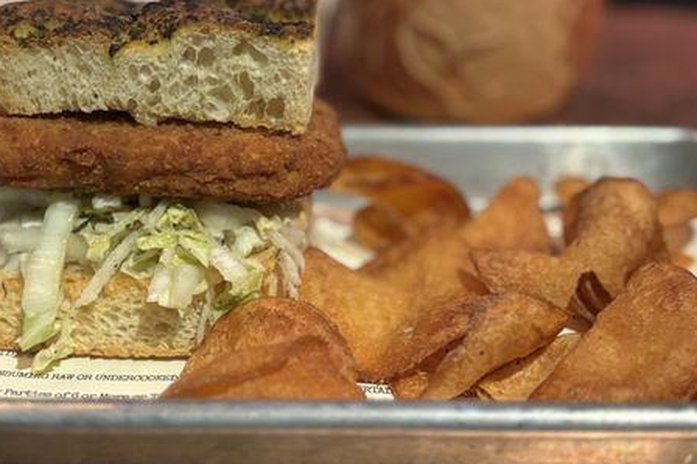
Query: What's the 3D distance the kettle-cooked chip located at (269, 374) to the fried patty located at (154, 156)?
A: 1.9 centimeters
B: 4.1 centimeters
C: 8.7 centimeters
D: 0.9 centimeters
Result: C
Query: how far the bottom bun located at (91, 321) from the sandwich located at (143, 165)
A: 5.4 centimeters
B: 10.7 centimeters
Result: A
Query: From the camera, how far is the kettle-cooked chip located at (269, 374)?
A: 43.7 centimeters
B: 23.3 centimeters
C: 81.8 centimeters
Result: A
